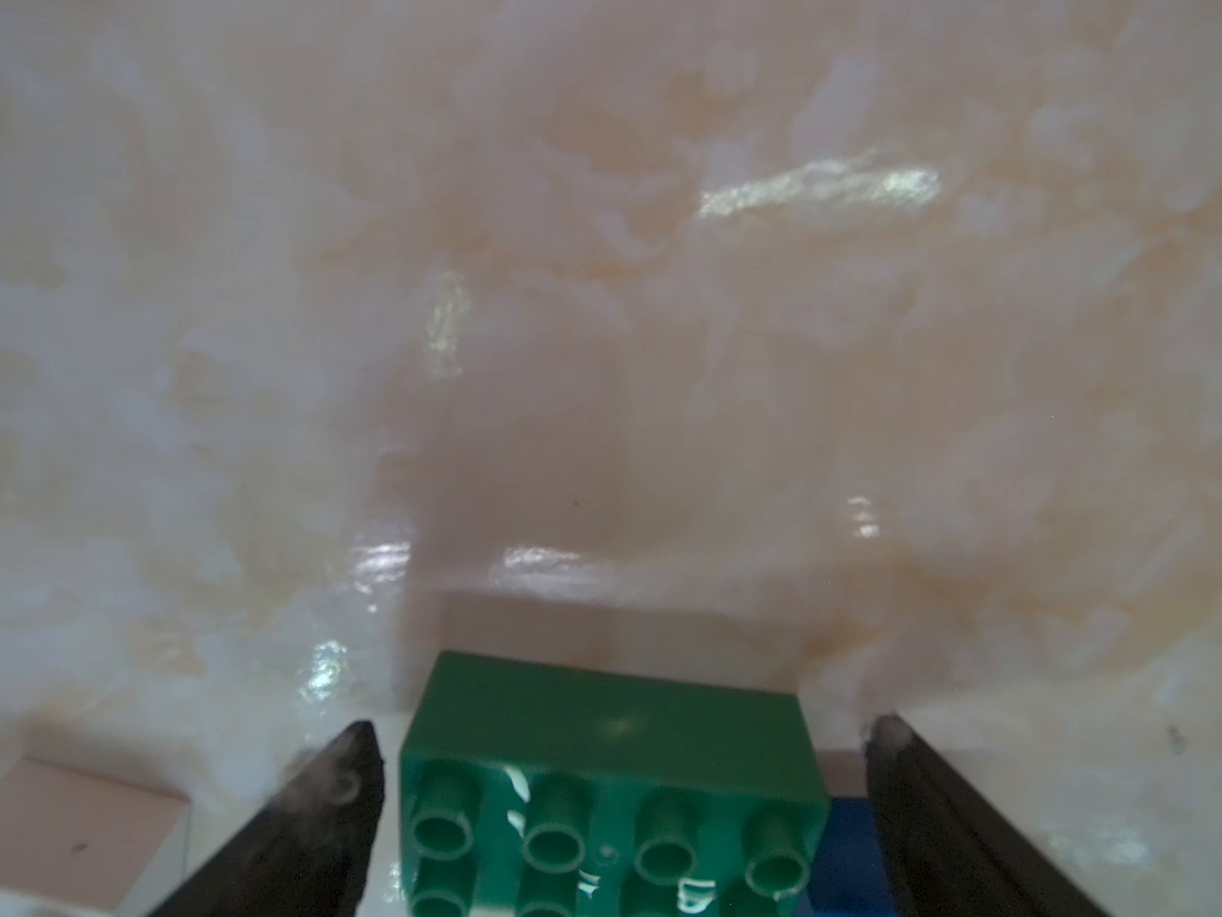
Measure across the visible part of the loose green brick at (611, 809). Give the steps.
Physical size ≈ 6.3 cm
Opposite edges: (400, 786), (821, 833)
Size in the image = √((821 − 400)² + (833 − 786)²) = 424 px
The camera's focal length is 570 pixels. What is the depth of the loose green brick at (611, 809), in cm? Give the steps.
Depth = focal length × physical size / size in the image = 570 × 6.3 / 424 = 8.5 cm
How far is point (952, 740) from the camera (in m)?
0.106
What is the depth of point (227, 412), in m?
0.086
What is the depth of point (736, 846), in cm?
8.7
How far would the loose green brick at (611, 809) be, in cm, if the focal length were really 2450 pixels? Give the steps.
Depth = focal length × physical size / size in the image = 2450 × 6.3 / 424 = 36.4 cm
